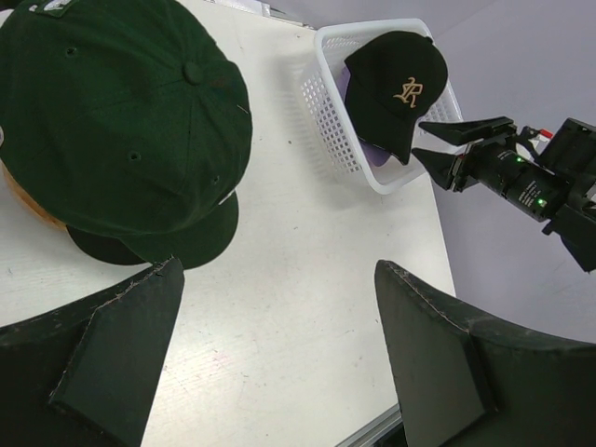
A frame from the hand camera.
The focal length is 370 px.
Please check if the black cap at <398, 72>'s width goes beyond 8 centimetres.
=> yes
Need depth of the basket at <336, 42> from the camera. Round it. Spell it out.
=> fifty-nine centimetres
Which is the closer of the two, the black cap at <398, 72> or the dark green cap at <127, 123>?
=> the dark green cap
